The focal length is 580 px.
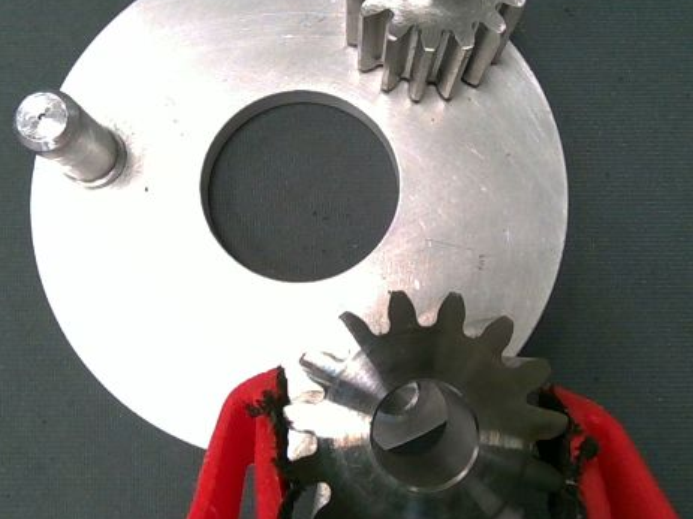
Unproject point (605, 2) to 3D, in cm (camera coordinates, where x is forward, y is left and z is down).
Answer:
(15.7, -7.1, -7.1)

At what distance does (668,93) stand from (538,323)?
0.072m

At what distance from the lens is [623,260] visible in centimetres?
14.6

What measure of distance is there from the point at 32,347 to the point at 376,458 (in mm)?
103

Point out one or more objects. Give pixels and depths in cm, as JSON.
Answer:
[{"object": "planetary gear", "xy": [421, 462], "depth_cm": 8.5}, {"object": "round silver plate", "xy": [169, 295], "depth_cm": 13.8}]

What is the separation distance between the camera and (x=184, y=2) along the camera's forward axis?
5.80 inches

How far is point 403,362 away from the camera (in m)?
0.084

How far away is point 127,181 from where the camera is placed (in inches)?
5.55

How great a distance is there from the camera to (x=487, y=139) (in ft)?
0.468

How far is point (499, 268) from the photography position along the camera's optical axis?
0.454 feet

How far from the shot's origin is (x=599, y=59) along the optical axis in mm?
154

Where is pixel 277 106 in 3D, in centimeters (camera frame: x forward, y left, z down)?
(15.1, 1.8, -4.0)

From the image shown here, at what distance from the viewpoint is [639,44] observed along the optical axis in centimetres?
15.5

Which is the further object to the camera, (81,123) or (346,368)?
(81,123)

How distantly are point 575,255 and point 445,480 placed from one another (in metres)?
0.087

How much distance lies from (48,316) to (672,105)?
0.558 ft

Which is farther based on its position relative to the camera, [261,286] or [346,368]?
[261,286]
